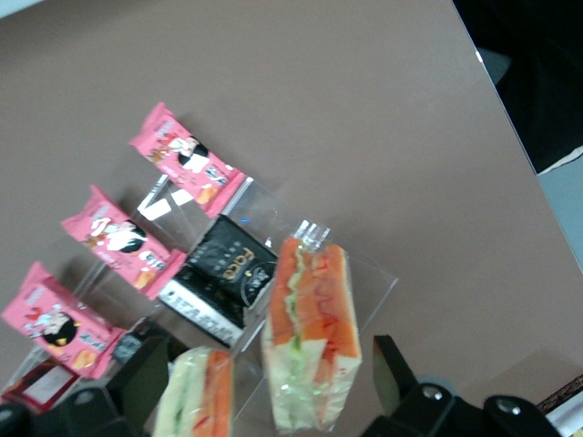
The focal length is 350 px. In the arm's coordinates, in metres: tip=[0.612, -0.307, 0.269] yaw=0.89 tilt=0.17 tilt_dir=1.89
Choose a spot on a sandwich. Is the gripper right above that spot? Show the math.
Sandwich: pixel (312, 355)
Spot straight below the gripper: (271, 313)
Offset right in the picture ≈ 0.020 m
Offset up in the picture ≈ -0.017 m
Picture right, in the arm's axes = (cos(yaw), sin(yaw)) = (cos(0.89), sin(0.89)) = (0.629, 0.777)
Picture up, in the arm's axes = (-sin(yaw), cos(yaw)) = (-0.777, 0.629)
Move = offset right · picture right + offset up · picture up = 0.020 · (0.629, 0.777) + (-0.017) · (-0.777, 0.629) = (0.026, 0.005) m
New position = tip + move = (0.612, -0.307) + (0.026, 0.005) = (0.638, -0.302) m
Distance to move = √(0.026² + 0.005²) = 0.026 m
Lined up (within 0.02 m)? 0.026 ≥ 0.02, so no
